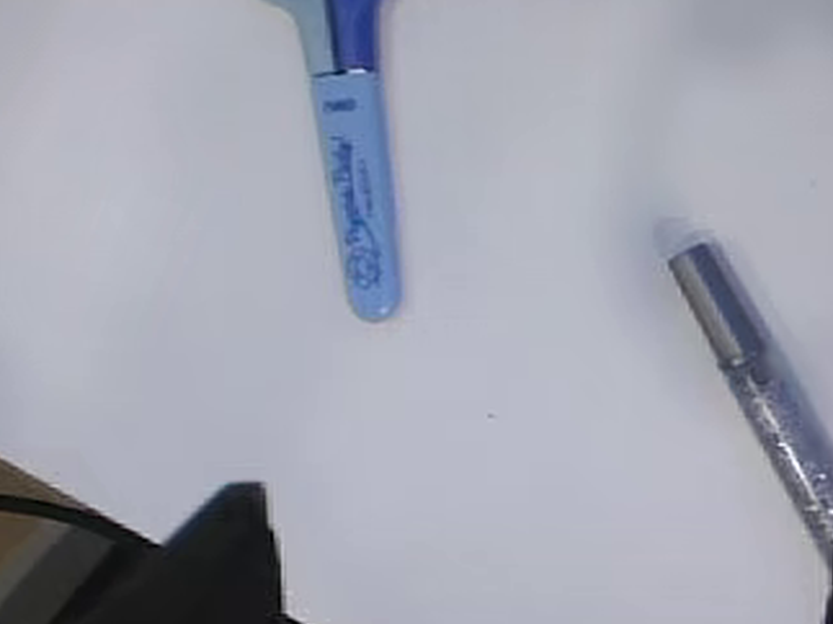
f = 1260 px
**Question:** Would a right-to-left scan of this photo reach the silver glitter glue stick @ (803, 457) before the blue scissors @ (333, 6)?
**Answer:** Yes

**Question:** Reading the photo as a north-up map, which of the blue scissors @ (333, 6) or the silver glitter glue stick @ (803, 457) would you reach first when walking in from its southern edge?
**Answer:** The silver glitter glue stick

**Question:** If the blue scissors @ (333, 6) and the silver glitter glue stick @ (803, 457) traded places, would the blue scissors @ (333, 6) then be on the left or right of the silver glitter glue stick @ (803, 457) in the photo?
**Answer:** Right

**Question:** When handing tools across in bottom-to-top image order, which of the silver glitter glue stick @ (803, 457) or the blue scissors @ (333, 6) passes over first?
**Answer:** The silver glitter glue stick

